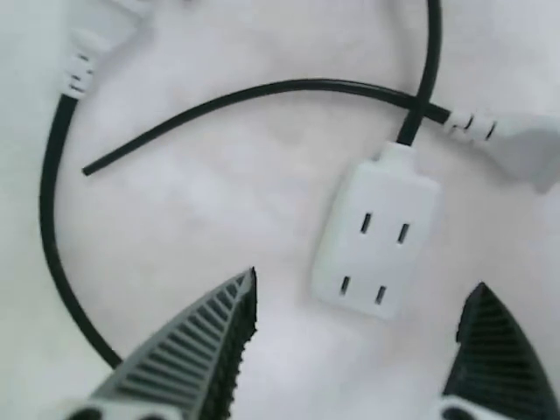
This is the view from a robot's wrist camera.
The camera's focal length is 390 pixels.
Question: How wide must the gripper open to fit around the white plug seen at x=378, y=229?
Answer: 0.035 meters

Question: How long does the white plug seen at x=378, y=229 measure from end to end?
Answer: 0.063 meters

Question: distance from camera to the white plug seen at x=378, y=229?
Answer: 0.141 meters

